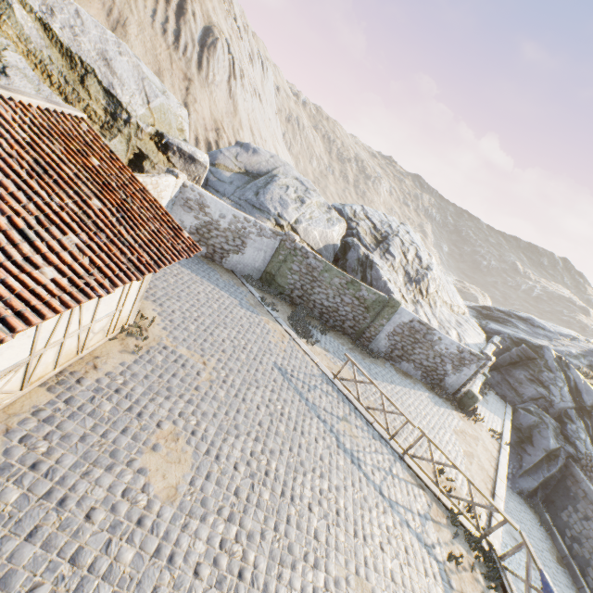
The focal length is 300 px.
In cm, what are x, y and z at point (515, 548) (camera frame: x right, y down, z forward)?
(607, 699, 821)

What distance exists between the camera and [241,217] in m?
14.5

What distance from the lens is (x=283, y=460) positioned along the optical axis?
7.65m

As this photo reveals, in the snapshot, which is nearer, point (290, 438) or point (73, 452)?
point (73, 452)

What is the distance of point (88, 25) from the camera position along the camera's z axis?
12.2 metres

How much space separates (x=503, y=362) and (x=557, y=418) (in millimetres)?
4705

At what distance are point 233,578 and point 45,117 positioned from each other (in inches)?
378

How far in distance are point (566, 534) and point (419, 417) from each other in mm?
12563

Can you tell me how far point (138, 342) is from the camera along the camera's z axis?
27.5 feet

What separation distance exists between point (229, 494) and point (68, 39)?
53.8ft

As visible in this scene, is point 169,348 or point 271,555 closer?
point 271,555

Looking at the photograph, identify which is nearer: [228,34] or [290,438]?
[290,438]

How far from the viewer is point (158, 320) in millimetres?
9570

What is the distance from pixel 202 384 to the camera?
8.30 m

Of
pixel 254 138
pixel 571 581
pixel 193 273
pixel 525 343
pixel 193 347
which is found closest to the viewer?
pixel 193 347

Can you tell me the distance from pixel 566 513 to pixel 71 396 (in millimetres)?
25158

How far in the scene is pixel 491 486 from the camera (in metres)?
11.6

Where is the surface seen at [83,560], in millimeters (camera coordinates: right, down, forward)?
(-3157, 3914, 4402)

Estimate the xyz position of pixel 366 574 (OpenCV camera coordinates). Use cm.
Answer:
(150, 597, 636)

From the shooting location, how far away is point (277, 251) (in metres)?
15.3

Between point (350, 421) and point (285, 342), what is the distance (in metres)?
4.00

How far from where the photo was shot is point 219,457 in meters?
6.81

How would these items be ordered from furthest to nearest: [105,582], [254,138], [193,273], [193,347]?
[254,138] → [193,273] → [193,347] → [105,582]
